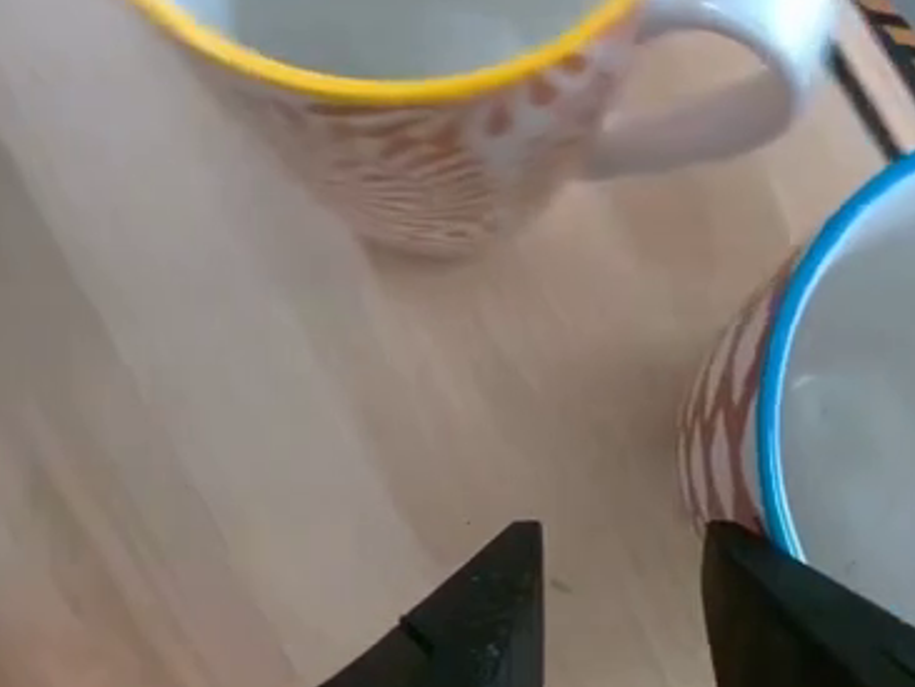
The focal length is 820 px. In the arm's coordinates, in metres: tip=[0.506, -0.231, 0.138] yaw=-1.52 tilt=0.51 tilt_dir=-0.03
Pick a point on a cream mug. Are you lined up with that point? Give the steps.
Cream mug: pixel (391, 101)
Where the gripper would land: (593, 548)
Error right in the picture ≈ -0.033 m
Error up in the picture ≈ 0.056 m
Picture right, in the arm's axes = (cos(yaw), sin(yaw)) = (cos(-1.52), sin(-1.52)) = (0.051, -0.999)
Picture up, in the arm's axes = (-sin(yaw), cos(yaw)) = (0.999, 0.051)
Move = error right * picture right + error up * picture up = -0.033 * (0.051, -0.999) + 0.056 * (0.999, 0.051) = (0.054, 0.036) m
New position = tip + move = (0.506, -0.231) + (0.054, 0.036) = (0.560, -0.195) m
Distance to move = sqrt(0.054^2 + 0.036^2) = 0.065 m
Lined up (within 0.02 m)? 0.065 >= 0.02, so no
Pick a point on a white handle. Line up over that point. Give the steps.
White handle: pixel (763, 3)
Where the gripper would land: (593, 548)
Error right in the picture ≈ 0.017 m
Error up in the picture ≈ 0.077 m
Picture right, in the arm's axes = (cos(yaw), sin(yaw)) = (cos(-1.52), sin(-1.52)) = (0.051, -0.999)
Picture up, in the arm's axes = (-sin(yaw), cos(yaw)) = (0.999, 0.051)
Move = error right * picture right + error up * picture up = 0.017 * (0.051, -0.999) + 0.077 * (0.999, 0.051) = (0.078, -0.013) m
New position = tip + move = (0.506, -0.231) + (0.078, -0.013) = (0.584, -0.244) m
Distance to move = sqrt(0.078^2 + (-0.013)^2) = 0.079 m
Lined up before the move (within 0.02 m)? 0.079 >= 0.02, so no
